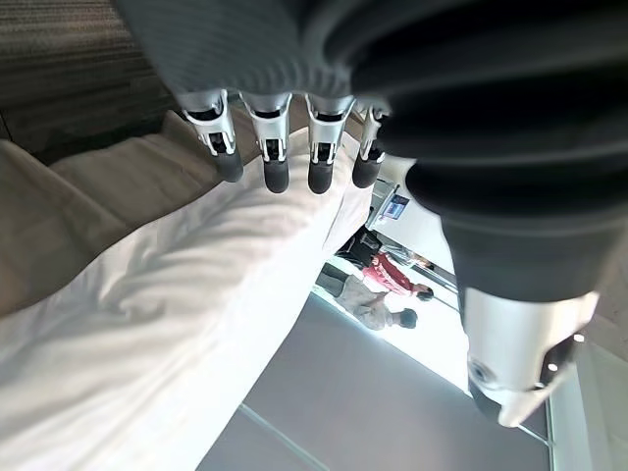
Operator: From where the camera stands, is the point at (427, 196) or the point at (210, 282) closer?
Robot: point at (427, 196)
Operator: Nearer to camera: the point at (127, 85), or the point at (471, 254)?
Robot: point at (471, 254)
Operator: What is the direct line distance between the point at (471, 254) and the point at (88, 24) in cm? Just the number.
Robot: 79.1
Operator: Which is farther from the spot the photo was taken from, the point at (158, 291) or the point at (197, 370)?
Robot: point at (197, 370)
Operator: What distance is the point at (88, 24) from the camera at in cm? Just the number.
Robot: 55.7
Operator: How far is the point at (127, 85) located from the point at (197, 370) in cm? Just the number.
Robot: 62.9
